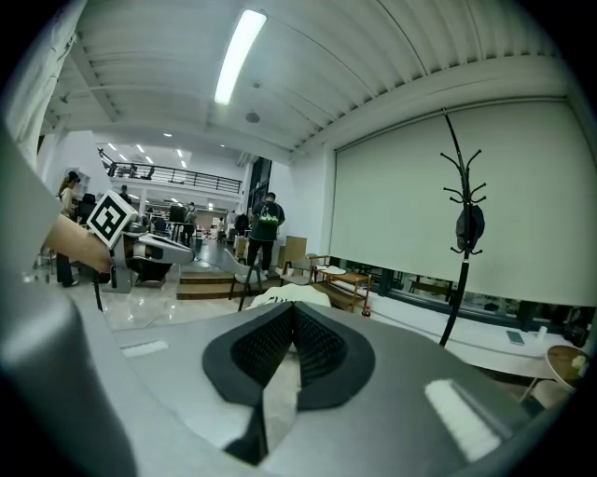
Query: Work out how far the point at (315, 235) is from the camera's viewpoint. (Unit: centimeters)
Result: Its depth is about 220.4 centimeters.
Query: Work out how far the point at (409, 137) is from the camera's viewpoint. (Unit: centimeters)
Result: Its depth is about 122.4 centimeters.
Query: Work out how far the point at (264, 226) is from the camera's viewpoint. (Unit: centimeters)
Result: Its depth is about 243.0 centimeters.
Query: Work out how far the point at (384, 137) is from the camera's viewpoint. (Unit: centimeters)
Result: Its depth is about 149.1 centimeters.
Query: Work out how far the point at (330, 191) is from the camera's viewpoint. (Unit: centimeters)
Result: Its depth is about 217.2 centimeters.
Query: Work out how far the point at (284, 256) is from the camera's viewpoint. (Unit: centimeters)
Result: Its depth is about 278.4 centimeters.
